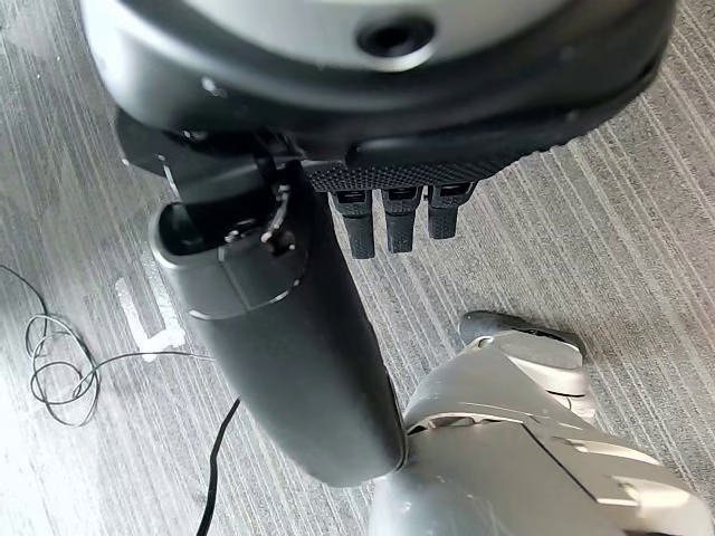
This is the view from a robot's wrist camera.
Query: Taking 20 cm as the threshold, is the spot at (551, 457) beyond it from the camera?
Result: No
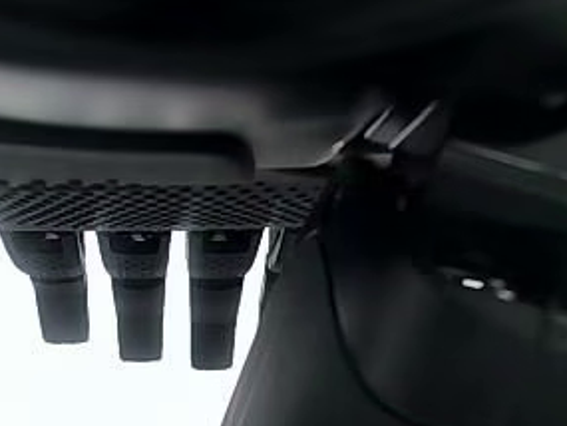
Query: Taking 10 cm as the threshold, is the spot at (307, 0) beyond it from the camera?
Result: No
